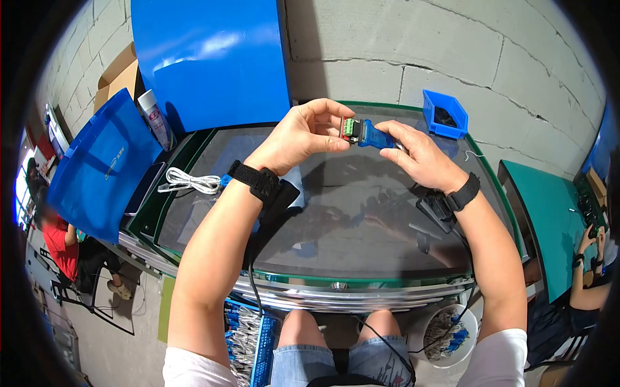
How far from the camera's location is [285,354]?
41.1 centimetres

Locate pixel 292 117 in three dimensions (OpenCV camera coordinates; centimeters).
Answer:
(-3.4, -9.3, 22.2)

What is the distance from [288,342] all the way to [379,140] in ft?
1.797

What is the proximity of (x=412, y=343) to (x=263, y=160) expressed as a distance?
96.5 centimetres

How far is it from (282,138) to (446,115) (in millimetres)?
472

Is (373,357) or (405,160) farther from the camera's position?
(373,357)

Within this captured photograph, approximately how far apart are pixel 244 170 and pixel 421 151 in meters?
0.219

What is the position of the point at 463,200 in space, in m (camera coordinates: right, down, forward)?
(0.183, 0.007, 0.208)

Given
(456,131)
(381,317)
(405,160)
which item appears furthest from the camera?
(381,317)

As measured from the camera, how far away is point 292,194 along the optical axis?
0.924ft

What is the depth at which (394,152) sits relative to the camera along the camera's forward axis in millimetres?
258

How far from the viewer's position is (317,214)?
295 millimetres

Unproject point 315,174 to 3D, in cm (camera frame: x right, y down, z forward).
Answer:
(-1.0, -3.8, 35.8)

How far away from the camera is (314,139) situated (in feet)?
0.732

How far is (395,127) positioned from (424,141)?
43 mm

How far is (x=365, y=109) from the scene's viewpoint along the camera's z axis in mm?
500

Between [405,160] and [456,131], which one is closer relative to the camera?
[405,160]

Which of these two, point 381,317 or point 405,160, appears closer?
point 405,160

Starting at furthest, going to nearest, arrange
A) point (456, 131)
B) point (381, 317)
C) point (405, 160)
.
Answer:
point (381, 317), point (456, 131), point (405, 160)

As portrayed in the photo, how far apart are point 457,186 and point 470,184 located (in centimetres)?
2.1

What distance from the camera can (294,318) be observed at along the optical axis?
511 mm

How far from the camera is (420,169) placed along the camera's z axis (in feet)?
0.760

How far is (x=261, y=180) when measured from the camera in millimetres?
219
